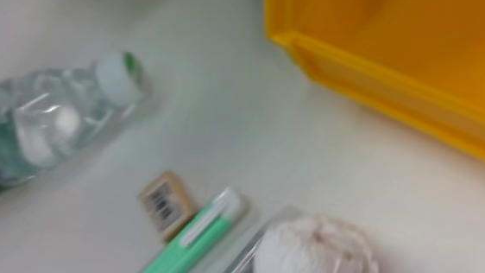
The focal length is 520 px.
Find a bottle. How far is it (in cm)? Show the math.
Position in the image: (48, 118)
Opposite edges: (56, 68), (75, 153)
Apparent span = √((75 - 56)² + (153 - 68)²) = 87 px
Actual span ≈ 5.6 cm
Distance from the camera = focal length × actual span / apparent span = 520 × 5.6 / 87 = 33.5 cm
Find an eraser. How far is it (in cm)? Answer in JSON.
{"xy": [166, 203], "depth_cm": 28.1}
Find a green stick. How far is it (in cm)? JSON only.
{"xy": [199, 238], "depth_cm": 26.6}
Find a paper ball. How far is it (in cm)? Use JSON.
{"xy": [316, 248], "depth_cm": 21.7}
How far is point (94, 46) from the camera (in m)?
0.377
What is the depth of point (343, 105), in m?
0.290
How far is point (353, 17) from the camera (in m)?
0.293
